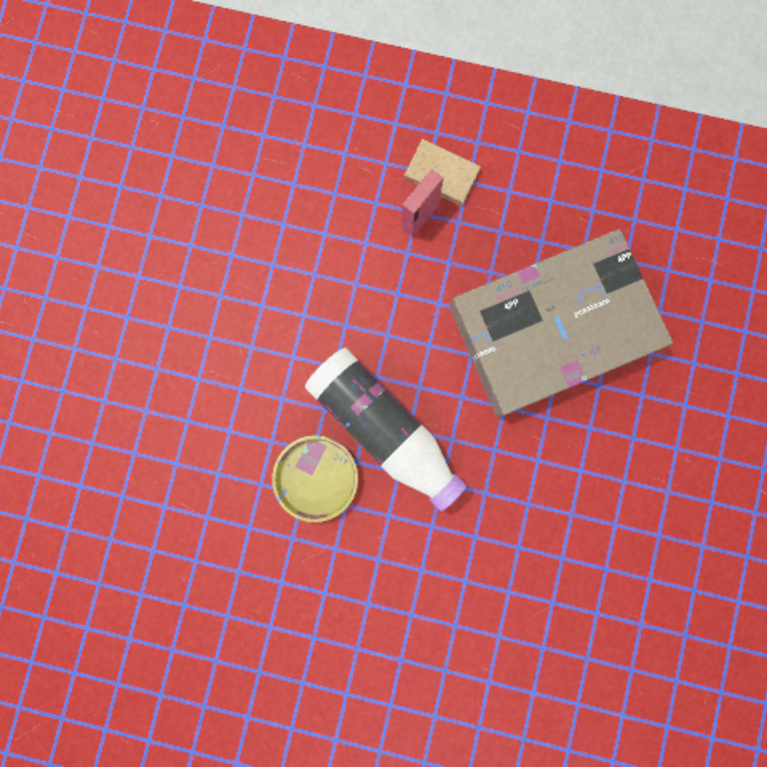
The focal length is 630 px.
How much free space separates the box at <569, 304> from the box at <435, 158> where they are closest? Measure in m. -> 0.080
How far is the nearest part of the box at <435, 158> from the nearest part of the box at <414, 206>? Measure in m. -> 0.005
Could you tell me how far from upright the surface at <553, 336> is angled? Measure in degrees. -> 90
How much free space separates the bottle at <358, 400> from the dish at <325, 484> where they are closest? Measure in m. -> 0.012
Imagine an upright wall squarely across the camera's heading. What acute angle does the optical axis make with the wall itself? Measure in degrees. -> 5
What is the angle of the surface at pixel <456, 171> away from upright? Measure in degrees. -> 90
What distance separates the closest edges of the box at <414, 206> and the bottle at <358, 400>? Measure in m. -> 0.117
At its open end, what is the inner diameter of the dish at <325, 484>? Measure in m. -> 0.067
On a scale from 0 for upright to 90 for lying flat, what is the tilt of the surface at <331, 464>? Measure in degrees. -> 90
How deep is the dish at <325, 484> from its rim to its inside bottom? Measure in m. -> 0.013
